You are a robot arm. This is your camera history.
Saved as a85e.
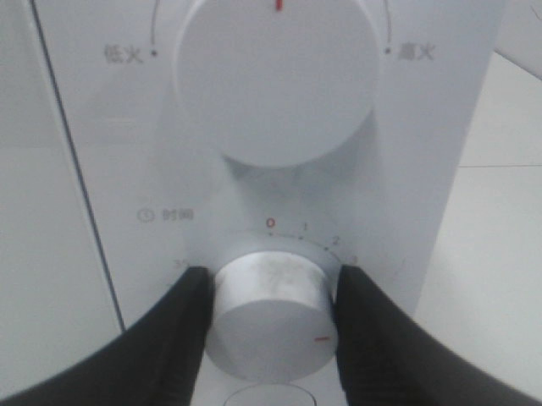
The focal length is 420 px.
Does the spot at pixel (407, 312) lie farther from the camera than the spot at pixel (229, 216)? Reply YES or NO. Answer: YES.
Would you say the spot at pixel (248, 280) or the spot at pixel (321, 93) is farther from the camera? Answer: The spot at pixel (248, 280).
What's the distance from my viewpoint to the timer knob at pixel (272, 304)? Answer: About 4.1 inches.
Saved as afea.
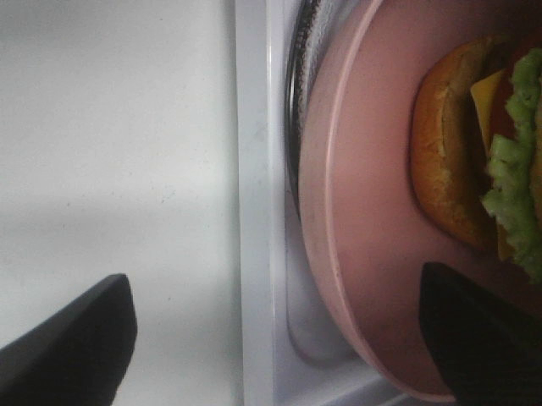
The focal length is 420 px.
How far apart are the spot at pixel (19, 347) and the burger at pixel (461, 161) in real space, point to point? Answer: About 7.0 inches.
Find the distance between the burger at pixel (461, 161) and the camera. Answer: About 7.5 inches.
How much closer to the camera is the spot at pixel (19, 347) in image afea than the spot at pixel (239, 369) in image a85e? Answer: 1.6 inches.
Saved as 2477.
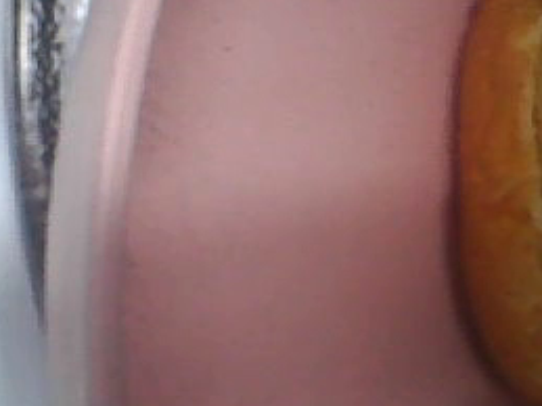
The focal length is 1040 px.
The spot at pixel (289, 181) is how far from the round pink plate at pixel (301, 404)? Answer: About 1.2 inches.
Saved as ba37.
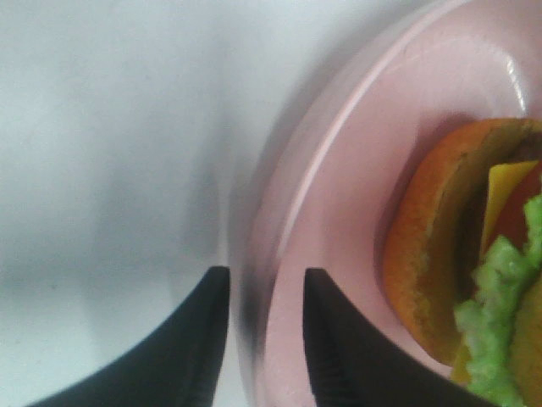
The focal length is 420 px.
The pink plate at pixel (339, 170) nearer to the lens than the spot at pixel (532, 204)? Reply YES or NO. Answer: NO.
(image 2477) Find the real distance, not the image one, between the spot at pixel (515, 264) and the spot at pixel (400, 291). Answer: About 0.7 inches.
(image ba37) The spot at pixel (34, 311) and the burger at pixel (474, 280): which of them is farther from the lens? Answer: The burger at pixel (474, 280).
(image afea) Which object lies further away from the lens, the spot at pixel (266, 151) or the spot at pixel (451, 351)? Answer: The spot at pixel (266, 151).
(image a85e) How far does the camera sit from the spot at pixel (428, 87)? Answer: About 3.6 inches.
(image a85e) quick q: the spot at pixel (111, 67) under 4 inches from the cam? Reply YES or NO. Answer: YES.
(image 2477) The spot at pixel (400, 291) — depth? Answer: About 6.2 inches.
